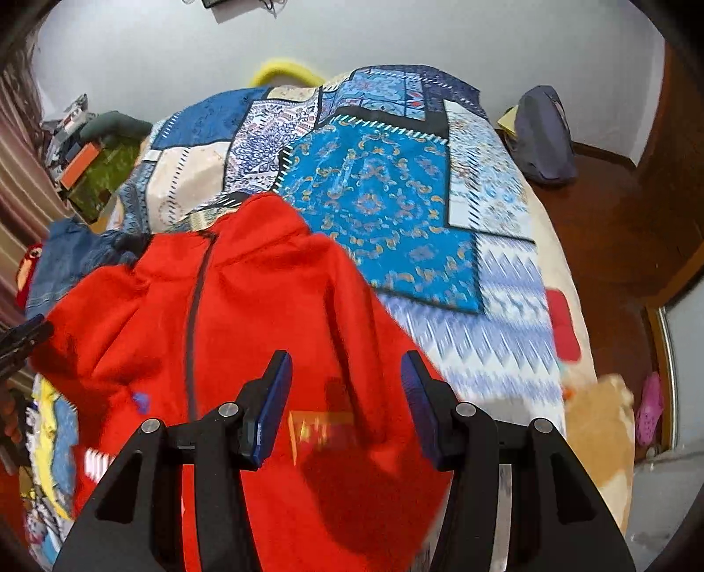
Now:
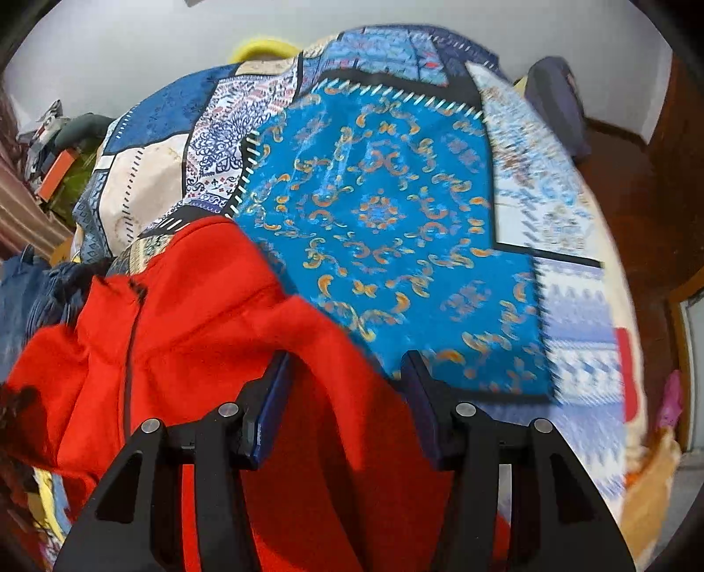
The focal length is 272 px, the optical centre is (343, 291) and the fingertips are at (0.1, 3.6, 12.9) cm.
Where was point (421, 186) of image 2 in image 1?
[397, 188]
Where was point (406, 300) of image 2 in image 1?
[381, 249]
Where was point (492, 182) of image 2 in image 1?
[448, 186]
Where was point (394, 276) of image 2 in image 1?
[375, 237]
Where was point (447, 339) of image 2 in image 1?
[405, 269]
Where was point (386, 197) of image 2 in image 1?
[374, 195]
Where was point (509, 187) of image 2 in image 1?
[460, 189]
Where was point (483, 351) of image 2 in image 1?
[429, 278]
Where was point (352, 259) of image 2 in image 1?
[350, 227]
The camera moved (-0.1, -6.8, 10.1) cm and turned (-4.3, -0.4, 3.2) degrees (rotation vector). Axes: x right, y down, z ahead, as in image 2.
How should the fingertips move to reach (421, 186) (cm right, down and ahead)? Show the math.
Match in image 1: (397, 188)
Lens distortion: small
Corrected for the turn = (397, 188) rotated by (4.3, 0.4, -3.2) degrees = (394, 161)
Disparity in x = 394 - 421 = -27 px
Pixels from centre = 394 - 343 = 51 px
Depth = (focal length * move right - pixels from centre * move ahead) / disparity = (272 * (-0.1) - 51 * 10.1) / (-27) = (-27.2 - 515.1) / (-27) = -542.3 / (-27) = 20.1 cm
Right of the camera ≈ 6.2 cm
Down from the camera ≈ -8.4 cm
From the fingertips = (right, down, depth) - fingertips = (6.2, -8.4, 20.1) - (0.1, 3.6, 12.9) = (6.1, -12.0, 7.2) cm
Between the fingers? no
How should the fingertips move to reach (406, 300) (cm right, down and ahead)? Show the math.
Match in image 1: (381, 249)
Lens distortion: small
Corrected for the turn = (381, 249) rotated by (4.3, 0.4, -3.2) degrees = (380, 226)
Disparity in y = 226 - 300 = -74 px
Pixels from centre = 226 - 291 = -65 px
Depth = (focal length * move down - pixels from centre * move ahead) / disparity = (272 * (-6.8) - (-65) * 10.1) / (-74) = (-1849.6 - (-656.5)) / (-74) = -1193.1 / (-74) = 16.1 cm
Right of the camera = (x - centre x) * depth / focal length = (406 - 343) * 16.1 / 272 = 3.7 cm
Down from the camera = (y - centre y) * depth / focal length = (300 - 291) * 16.1 / 272 = 0.5 cm
From the fingertips = (right, down, depth) - fingertips = (3.7, 0.5, 16.1) - (0.1, 3.6, 12.9) = (3.6, -3.1, 3.2) cm
Between the fingers? no
